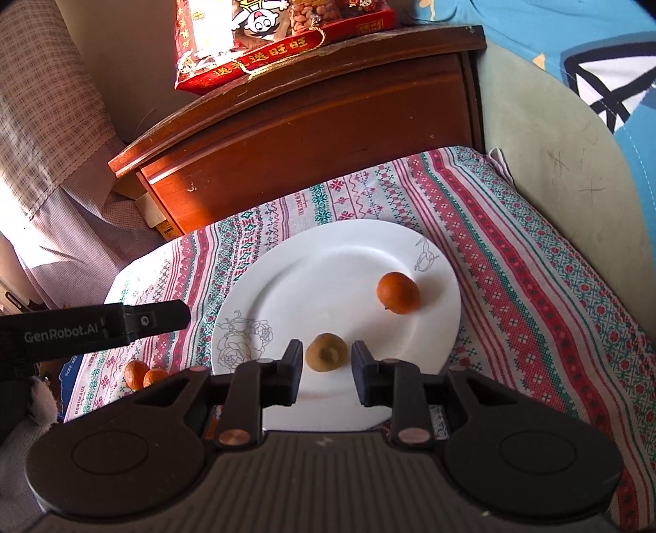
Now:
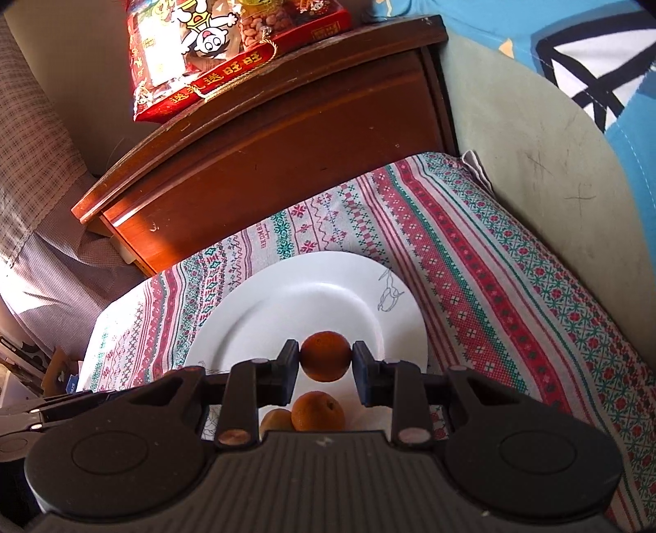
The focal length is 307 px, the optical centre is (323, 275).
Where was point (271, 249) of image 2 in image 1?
[309, 216]
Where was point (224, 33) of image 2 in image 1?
[274, 16]
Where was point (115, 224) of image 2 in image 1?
[151, 181]
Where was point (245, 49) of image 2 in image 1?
[293, 34]
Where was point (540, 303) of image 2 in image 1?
[555, 275]
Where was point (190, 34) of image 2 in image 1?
[242, 12]
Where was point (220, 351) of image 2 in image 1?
[257, 303]
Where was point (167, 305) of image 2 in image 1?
[198, 263]
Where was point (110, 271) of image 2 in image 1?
[132, 233]
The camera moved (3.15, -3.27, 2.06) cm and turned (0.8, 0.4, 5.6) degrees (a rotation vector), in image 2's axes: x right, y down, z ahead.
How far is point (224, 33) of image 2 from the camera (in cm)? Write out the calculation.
Same point in image 1: (274, 16)
Lens distortion: too large to triangulate
Estimated depth ≈ 33.7 cm
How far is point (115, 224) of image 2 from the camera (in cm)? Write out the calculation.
Same point in image 1: (151, 181)
Lens distortion: too large to triangulate
Estimated depth ≈ 34.4 cm
